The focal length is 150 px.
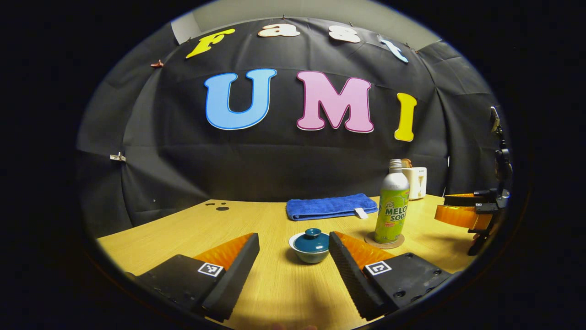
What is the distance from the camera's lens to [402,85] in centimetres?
58.6

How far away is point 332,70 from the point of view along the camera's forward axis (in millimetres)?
582

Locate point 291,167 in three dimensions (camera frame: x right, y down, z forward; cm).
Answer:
(-1.9, -0.6, 62.8)

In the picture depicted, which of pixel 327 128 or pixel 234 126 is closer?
pixel 234 126

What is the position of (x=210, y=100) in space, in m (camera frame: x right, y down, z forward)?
(-0.385, -0.349, 0.521)

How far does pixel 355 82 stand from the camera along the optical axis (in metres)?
0.59

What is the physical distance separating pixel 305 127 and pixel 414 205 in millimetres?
612

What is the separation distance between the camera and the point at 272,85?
561mm

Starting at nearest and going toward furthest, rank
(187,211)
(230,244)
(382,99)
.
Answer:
(230,244)
(187,211)
(382,99)

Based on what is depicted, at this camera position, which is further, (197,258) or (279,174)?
(279,174)

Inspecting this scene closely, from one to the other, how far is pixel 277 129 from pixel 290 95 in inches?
7.27

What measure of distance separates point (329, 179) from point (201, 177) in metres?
0.60

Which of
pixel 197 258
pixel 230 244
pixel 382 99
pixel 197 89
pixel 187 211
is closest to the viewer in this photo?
pixel 197 258

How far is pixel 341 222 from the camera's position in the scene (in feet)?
1.31

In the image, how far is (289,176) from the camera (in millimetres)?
635

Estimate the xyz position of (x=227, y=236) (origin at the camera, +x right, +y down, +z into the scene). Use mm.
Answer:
(-166, 187, 297)

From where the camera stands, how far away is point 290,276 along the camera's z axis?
0.17 m

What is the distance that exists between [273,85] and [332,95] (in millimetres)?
271

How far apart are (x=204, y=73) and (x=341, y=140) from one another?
0.80 m

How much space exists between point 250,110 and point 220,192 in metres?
0.45

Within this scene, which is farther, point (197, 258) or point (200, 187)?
point (200, 187)

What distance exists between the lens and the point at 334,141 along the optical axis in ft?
2.04

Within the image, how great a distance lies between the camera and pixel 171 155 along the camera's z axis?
52.2cm
